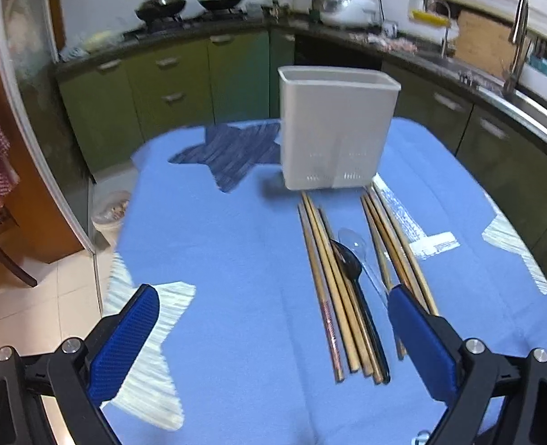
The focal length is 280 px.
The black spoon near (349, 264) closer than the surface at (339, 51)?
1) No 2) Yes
2
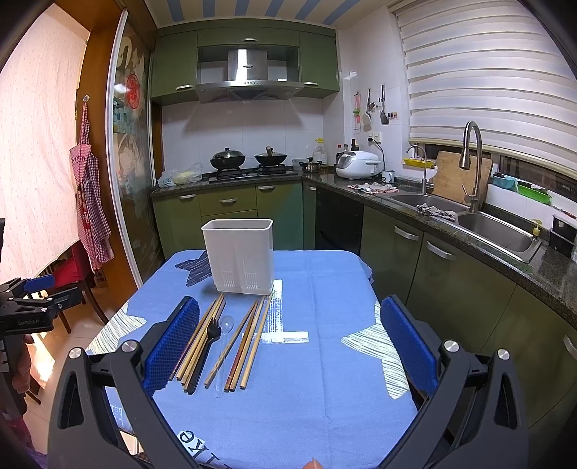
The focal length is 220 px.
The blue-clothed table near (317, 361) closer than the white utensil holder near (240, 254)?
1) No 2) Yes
2
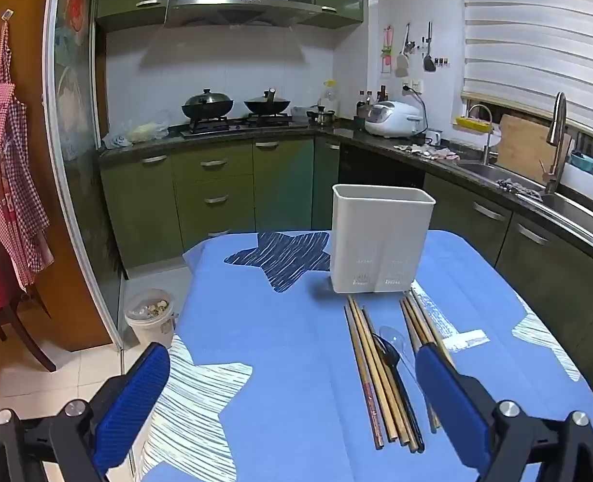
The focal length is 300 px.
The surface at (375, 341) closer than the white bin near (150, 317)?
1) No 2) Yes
2
